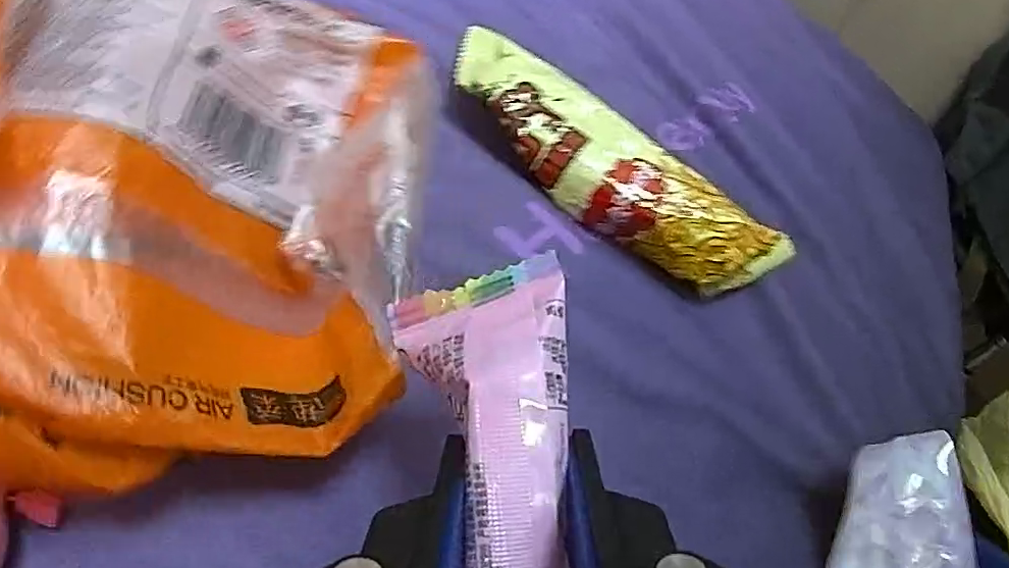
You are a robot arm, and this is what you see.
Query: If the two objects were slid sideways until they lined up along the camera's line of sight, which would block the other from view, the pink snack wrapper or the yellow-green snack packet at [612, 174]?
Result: The pink snack wrapper
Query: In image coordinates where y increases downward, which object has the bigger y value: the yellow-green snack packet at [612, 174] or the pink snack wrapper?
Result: The pink snack wrapper
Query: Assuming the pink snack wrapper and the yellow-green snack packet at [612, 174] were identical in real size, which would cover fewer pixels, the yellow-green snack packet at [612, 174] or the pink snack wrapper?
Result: The yellow-green snack packet
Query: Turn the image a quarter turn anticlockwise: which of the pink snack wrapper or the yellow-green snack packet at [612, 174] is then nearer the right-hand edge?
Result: The pink snack wrapper
